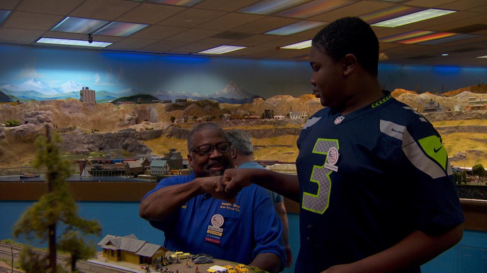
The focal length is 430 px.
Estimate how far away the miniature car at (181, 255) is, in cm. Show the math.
Endpoints: (170, 256), (190, 255)
Actual span ≈ 11.0 cm
Span in the image = sqrt((190 - 170)^2 + (256 - 255)^2) = 20 px
Depth = focal length * actual span / span in the image = 430 * 11.0 / 20 = 236.5 cm
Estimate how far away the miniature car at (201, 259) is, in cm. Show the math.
Endpoints: (193, 260), (213, 259)
Actual span ≈ 10.2 cm
Span in the image = sqrt((213 - 193)^2 + (260 - 259)^2) = 20 px
Depth = focal length * actual span / span in the image = 430 * 10.2 / 20 = 219.3 cm
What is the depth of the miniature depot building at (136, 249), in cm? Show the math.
Endpoints: (97, 244), (165, 253)
Actual span ≈ 36.6 cm
Span in the image = sqrt((165 - 97)^2 + (253 - 244)^2) = 69 px
Depth = focal length * actual span / span in the image = 430 * 36.6 / 69 = 228.1 cm
